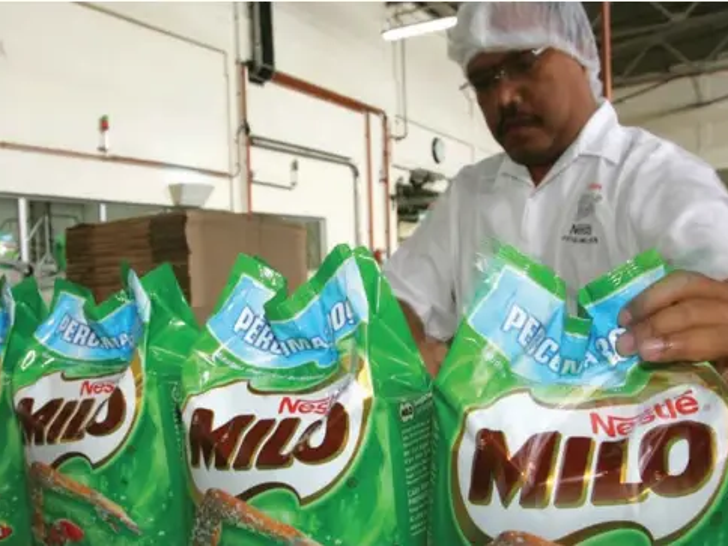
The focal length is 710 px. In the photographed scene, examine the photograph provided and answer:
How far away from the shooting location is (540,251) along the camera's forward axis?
134 cm

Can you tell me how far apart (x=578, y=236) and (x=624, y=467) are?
838mm

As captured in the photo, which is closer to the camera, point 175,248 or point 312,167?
point 175,248

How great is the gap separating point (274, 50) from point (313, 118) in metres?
0.70

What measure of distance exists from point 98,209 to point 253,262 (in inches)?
148

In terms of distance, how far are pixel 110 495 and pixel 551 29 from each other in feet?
3.50

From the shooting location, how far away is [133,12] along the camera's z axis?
416 cm

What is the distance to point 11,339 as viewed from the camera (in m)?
0.72

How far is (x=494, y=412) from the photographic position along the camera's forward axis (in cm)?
49

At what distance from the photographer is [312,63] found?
5.82 meters

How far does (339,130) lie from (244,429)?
584 cm

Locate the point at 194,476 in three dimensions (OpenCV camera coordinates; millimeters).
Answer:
(-134, 161, 551)

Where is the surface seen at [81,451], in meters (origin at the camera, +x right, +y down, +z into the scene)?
(-0.25, 0.16, 0.60)

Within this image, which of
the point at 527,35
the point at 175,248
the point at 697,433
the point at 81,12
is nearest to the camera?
the point at 697,433

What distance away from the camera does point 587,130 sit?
4.32 feet

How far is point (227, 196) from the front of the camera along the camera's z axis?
16.2 feet

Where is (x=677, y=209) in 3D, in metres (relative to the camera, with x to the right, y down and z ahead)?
(0.44, -0.09, 1.04)

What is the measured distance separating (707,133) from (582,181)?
9127mm

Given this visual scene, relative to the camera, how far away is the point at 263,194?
5.27 m

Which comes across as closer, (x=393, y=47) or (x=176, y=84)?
(x=176, y=84)

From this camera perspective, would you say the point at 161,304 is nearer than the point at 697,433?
No

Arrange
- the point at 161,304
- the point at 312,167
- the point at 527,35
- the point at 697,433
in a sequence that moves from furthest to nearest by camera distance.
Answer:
1. the point at 312,167
2. the point at 527,35
3. the point at 161,304
4. the point at 697,433

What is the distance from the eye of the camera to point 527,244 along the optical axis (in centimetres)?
136
